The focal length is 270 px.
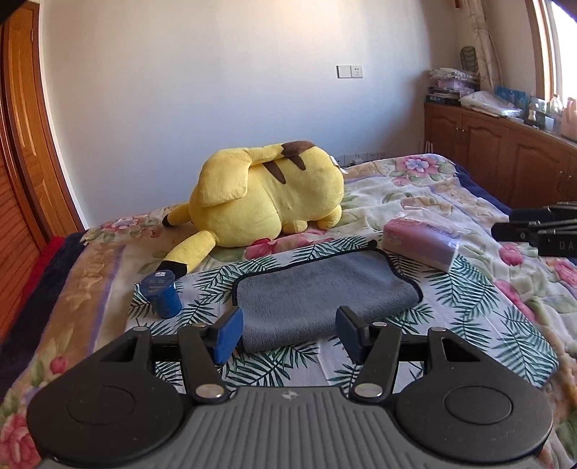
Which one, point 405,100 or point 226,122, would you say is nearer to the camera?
point 226,122

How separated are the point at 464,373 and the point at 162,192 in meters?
1.761

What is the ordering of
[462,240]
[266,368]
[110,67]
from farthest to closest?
[110,67] → [462,240] → [266,368]

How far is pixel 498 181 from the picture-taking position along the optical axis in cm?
113.0

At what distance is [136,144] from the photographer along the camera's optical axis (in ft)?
4.363

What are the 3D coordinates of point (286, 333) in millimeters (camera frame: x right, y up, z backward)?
(-7, -117, -364)

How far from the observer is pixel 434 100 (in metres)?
1.447

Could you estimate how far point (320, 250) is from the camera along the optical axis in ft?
1.834

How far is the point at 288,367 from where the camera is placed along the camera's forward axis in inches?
13.33

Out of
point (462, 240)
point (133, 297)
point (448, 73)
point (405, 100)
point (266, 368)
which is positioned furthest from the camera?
point (405, 100)

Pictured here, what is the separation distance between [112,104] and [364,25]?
1.615 m

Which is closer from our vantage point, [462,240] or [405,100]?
[462,240]

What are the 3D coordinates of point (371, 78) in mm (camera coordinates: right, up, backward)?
(516, 1101, -1407)

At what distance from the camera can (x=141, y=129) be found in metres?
1.293

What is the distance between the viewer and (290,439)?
45mm

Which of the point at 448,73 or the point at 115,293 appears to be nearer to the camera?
the point at 115,293

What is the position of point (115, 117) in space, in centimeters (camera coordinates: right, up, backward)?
(-104.4, 78.6, -119.8)

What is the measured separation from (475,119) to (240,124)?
54.88 inches

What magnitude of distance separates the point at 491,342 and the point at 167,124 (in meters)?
1.688

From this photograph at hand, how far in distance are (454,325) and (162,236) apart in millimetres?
745

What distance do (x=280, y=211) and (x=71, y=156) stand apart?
1.594 meters

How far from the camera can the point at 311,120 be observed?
4.943 ft

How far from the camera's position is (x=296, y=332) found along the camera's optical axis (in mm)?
366
